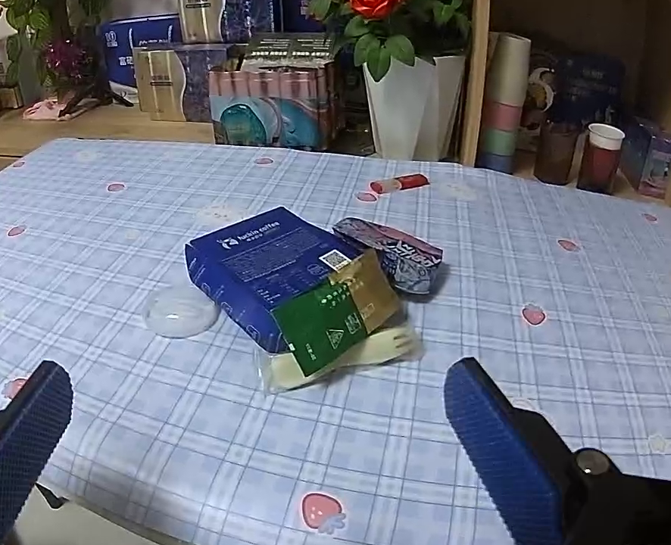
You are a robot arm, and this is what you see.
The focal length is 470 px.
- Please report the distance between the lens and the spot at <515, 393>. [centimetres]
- About 35.1 cm.
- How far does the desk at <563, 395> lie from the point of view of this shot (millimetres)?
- About 347 mm.
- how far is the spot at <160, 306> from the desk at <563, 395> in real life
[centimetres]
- About 36.5 cm.
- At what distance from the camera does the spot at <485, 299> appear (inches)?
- About 17.6 in.
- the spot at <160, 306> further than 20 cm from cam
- Yes.
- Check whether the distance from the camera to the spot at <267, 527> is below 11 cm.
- No.
